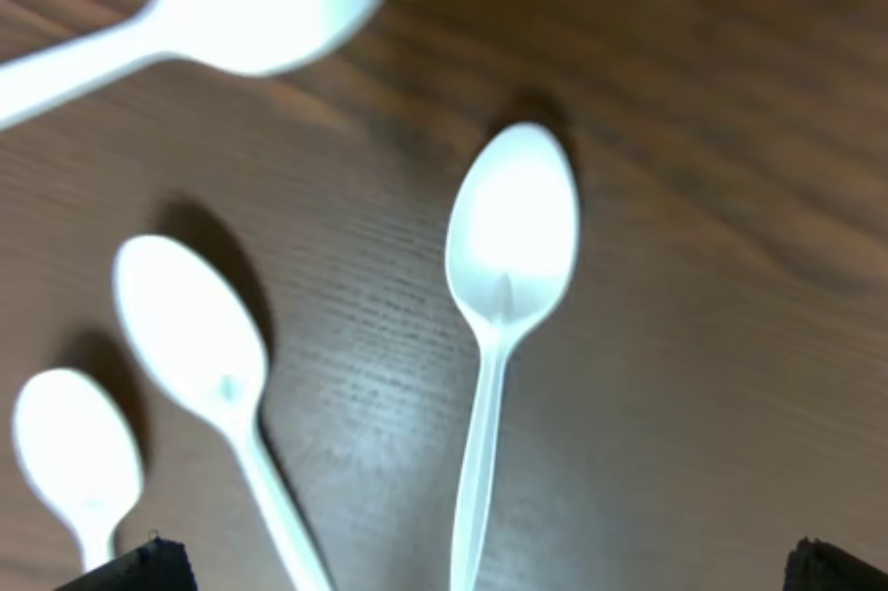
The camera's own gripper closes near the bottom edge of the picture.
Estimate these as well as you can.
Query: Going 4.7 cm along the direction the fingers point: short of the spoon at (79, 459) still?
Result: Yes.
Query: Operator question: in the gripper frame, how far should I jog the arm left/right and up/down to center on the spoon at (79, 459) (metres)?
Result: Left by 0.134 m, down by 0.053 m.
